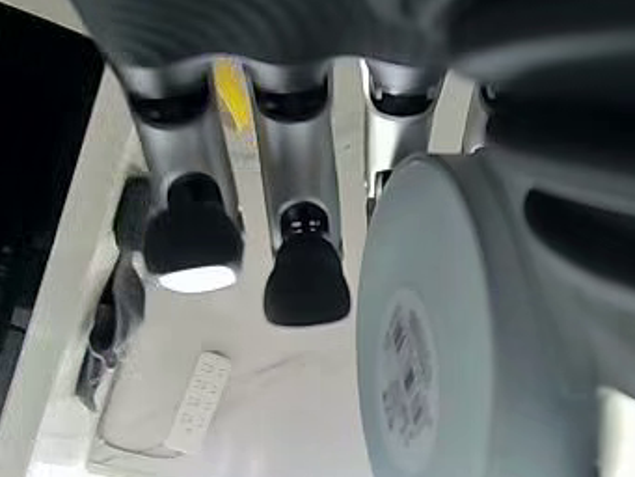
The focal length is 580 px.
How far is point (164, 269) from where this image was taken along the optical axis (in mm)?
129

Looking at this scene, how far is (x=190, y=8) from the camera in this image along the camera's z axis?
82 millimetres

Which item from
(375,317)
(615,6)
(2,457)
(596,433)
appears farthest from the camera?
(2,457)

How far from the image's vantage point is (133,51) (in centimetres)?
9.6

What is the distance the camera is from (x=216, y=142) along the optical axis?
13.5 cm

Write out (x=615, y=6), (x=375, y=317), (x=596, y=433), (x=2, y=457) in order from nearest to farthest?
(x=615, y=6) → (x=596, y=433) → (x=375, y=317) → (x=2, y=457)

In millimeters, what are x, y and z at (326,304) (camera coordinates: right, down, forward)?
(2, 16, 135)

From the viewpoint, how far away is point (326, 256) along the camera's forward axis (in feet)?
0.461

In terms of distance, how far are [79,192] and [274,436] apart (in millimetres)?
731

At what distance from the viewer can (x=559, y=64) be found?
0.193ft

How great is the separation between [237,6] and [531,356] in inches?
2.29

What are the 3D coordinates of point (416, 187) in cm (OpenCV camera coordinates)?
(1.7, -0.8, 10.1)

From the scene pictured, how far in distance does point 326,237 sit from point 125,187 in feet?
1.797

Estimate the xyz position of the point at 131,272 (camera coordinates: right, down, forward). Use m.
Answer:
(-0.235, 0.048, 0.779)

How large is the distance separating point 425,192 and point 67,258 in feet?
1.878

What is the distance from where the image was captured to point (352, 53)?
0.089 meters

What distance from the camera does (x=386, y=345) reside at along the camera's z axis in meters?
0.111

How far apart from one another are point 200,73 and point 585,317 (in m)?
0.081

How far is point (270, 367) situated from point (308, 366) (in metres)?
0.076

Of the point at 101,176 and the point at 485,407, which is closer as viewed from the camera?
the point at 485,407

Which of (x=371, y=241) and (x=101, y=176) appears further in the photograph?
(x=101, y=176)

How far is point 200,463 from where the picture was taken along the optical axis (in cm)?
115.1

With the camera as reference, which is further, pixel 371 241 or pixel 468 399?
pixel 371 241
